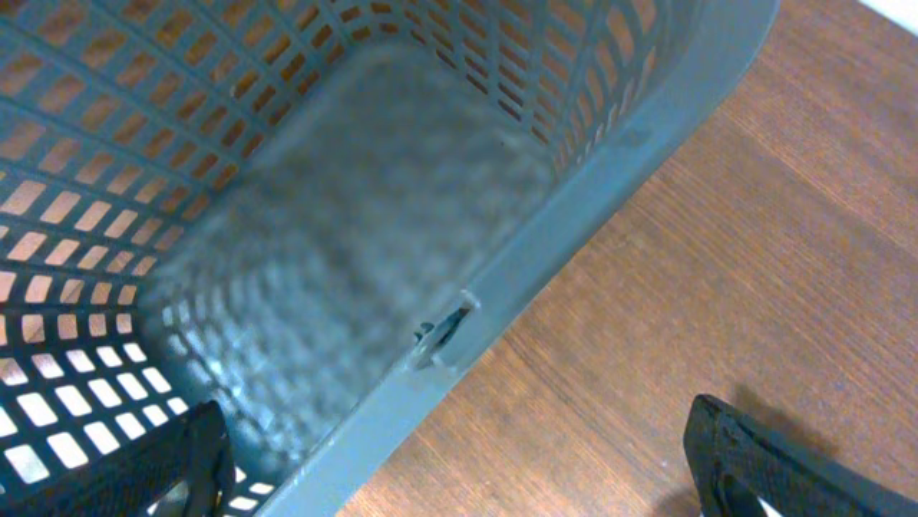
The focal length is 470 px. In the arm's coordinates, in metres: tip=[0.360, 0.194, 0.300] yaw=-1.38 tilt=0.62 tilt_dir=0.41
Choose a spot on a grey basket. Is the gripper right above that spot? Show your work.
Grey basket: at (151, 86)
Where the gripper would land: (514, 353)
Gap right in the image ≈ -0.217 m
Gap up in the image ≈ 0.166 m
Image right, in the arm's axes = (cos(yaw), sin(yaw)) = (cos(-1.38), sin(-1.38)) = (0.190, -0.982)
Image up, in the arm's axes = (-sin(yaw), cos(yaw)) = (0.982, 0.190)
Move = gap right × image right + gap up × image up = -0.217 × (0.190, -0.982) + 0.166 × (0.982, 0.190) = (0.122, 0.245) m
Target = tip + move = (0.360, 0.194) + (0.122, 0.245) = (0.482, 0.439) m
Length of the move = √(0.122² + 0.245²) = 0.274 m
Lined up (within 0.02 m)? 0.274 ≥ 0.02, so no
